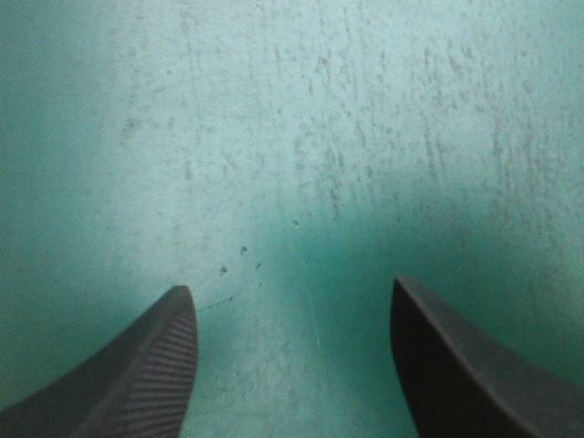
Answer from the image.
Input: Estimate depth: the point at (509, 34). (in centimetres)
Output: 31.6
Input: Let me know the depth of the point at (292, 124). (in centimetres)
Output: 24.8
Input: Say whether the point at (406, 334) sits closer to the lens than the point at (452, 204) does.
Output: yes
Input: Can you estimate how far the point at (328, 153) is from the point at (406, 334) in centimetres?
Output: 15.6
